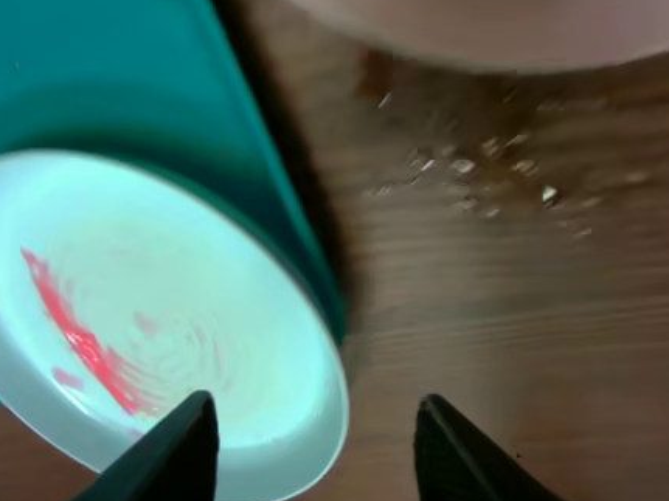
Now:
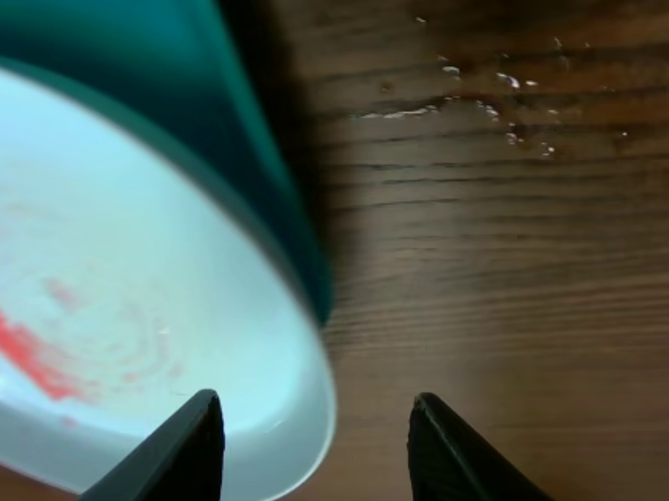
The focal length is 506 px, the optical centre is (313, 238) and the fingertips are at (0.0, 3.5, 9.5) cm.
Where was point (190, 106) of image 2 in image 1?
[241, 188]
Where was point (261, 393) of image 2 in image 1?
[292, 402]
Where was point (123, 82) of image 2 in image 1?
[197, 171]
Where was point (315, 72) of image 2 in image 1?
[328, 164]
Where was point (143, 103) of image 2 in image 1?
[210, 185]
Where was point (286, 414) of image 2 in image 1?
[311, 419]
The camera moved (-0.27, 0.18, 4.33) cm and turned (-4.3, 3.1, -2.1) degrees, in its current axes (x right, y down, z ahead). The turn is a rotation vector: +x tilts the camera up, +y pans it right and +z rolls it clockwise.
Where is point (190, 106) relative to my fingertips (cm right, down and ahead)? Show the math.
In image 1: (241, 188)
Lens distortion: small
Without the rotation = (241, 188) rotated by (4.3, -3.1, 2.1) degrees = (215, 145)
Parallax in y = 145 − 106 = 39 px
Pixels from centre = 145 − 238 = -93 px
Depth = (focal length × move down − pixels from centre × move ahead) ÷ parallax = (506 × 0.18 − (-93) × 4.33) ÷ 39 = (91.08 − (-402.69)) ÷ 39 = 493.77 ÷ 39 = 12.7 cm
Right of the camera = (x − centre x) × depth ÷ focal length = (190 − 313) × 12.7 ÷ 506 = -3.1 cm
Down from the camera = (y − centre y) × depth ÷ focal length = (106 − 238) × 12.7 ÷ 506 = -3.3 cm
From the fingertips = (right, down, depth) − fingertips = (-3.1, -3.3, 12.7) − (0.0, 3.5, 9.5) = (-3.1, -6.8, 3.2) cm
Between the fingers? no
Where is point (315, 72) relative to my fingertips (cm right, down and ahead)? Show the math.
In image 1: (328, 164)
Lens distortion: small
Without the rotation = (328, 164) rotated by (4.3, -3.1, 2.1) degrees = (304, 125)
Parallax in y = 125 − 72 = 53 px
Pixels from centre = 125 − 238 = -113 px
Depth = (focal length × move down − pixels from centre × move ahead) ÷ parallax = (506 × 0.18 − (-113) × 4.33) ÷ 53 = (91.08 − (-489.29)) ÷ 53 = 580.37 ÷ 53 = 11.0 cm
Right of the camera = (x − centre x) × depth ÷ focal length = (315 − 313) × 11.0 ÷ 506 = 0.0 cm
Down from the camera = (y − centre y) × depth ÷ focal length = (72 − 238) × 11.0 ÷ 506 = -3.6 cm
From the fingertips = (right, down, depth) − fingertips = (0.0, -3.6, 11.0) − (0.0, 3.5, 9.5) = (0.0, -7.1, 1.5) cm
Between the fingers? no
